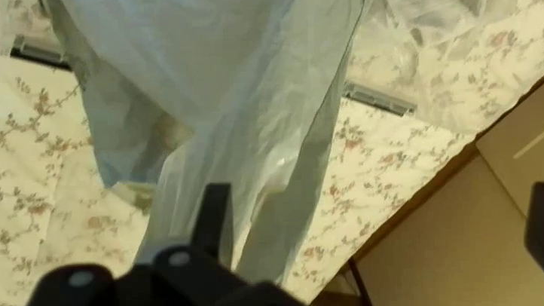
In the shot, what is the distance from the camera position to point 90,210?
1135mm

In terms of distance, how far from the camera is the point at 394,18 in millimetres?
701

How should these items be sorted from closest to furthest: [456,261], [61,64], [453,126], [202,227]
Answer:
[202,227] → [61,64] → [453,126] → [456,261]

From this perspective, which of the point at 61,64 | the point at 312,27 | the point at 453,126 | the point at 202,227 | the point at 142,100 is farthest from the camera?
the point at 453,126

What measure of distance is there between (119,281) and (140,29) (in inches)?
9.87

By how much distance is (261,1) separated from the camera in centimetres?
29.8

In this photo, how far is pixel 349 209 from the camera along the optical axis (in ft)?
4.466

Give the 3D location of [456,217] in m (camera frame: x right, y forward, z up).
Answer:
(0.837, 2.502, -0.291)

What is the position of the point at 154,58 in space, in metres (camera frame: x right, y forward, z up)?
(-0.071, 0.336, 0.058)

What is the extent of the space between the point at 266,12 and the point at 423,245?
7.849 ft

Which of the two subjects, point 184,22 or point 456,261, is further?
point 456,261

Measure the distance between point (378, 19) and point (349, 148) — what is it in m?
0.513

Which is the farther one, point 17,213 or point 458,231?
point 458,231

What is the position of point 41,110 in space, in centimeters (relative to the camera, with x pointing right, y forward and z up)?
(-38.4, 92.5, 7.1)

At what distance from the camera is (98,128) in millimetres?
493

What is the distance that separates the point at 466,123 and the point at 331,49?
39.56 inches

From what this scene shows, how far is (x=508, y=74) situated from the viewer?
114.7 centimetres

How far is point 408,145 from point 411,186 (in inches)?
6.29

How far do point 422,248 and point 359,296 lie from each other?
38.2 cm

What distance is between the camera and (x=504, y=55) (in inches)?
43.30

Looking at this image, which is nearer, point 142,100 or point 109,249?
point 142,100

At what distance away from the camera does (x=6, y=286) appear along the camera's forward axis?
121.9 centimetres

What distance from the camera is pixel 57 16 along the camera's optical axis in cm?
49.0
